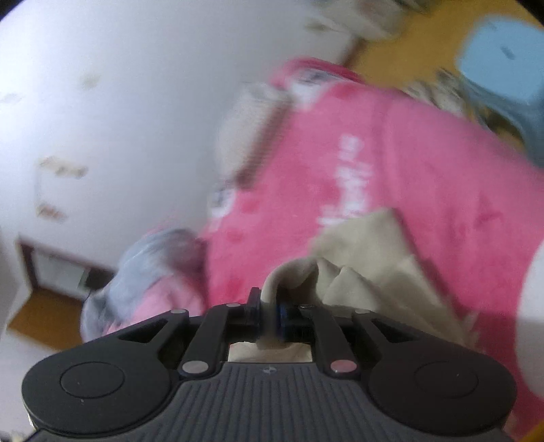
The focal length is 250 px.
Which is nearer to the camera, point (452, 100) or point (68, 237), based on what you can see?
point (452, 100)

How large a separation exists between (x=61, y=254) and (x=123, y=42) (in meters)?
1.760

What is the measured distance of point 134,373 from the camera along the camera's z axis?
0.160ft

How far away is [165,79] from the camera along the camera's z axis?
3.566 ft

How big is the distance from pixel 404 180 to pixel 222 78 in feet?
4.193

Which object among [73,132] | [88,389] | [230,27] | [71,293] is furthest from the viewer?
[71,293]

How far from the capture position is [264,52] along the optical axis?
3.572 ft

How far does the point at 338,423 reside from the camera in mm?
37

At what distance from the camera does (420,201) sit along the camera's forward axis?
0.177 m

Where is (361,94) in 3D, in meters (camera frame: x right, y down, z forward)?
(0.124, -0.189, 0.291)

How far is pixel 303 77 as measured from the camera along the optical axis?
0.484 meters

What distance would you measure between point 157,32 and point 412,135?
4.488 ft

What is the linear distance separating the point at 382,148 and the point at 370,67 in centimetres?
121.5

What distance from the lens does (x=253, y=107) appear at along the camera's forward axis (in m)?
0.505

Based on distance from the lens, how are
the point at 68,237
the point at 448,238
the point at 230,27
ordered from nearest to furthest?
the point at 448,238 → the point at 230,27 → the point at 68,237

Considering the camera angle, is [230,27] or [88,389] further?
[230,27]

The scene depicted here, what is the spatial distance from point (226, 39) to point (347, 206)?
1.257 metres

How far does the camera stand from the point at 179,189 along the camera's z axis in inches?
59.81

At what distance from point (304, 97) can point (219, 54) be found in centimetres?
95.9

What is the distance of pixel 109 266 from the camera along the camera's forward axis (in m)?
1.830

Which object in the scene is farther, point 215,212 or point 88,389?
point 215,212

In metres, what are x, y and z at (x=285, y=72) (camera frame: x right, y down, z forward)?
(0.042, -0.428, 0.578)

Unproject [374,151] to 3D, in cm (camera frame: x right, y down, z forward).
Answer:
(10.9, -8.5, 23.8)
